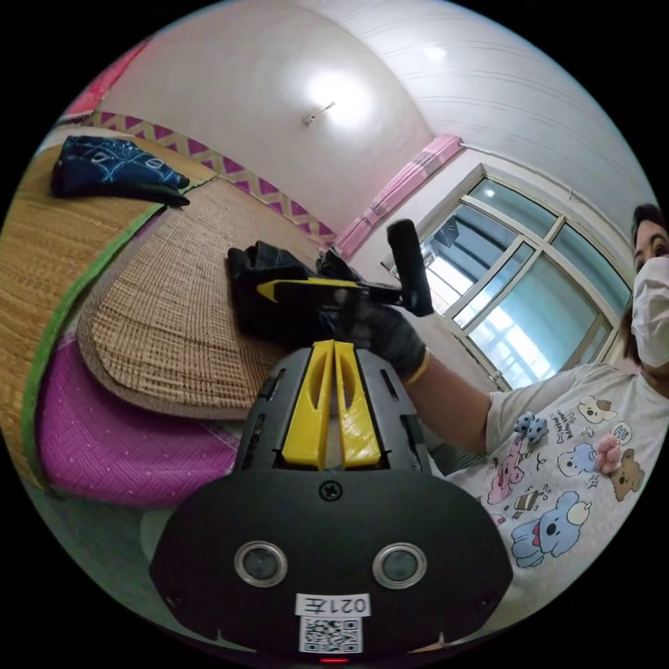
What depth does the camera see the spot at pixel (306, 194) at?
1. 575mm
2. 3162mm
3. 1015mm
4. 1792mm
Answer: 4
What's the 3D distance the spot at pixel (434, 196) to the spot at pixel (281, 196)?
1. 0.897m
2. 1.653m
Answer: 2
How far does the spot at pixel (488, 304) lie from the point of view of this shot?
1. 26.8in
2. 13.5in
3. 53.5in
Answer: 3
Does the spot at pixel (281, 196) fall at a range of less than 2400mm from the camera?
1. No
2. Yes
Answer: 2
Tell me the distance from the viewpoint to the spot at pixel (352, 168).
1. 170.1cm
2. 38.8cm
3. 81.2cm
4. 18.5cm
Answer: 1
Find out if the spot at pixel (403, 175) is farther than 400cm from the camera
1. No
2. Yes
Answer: 1
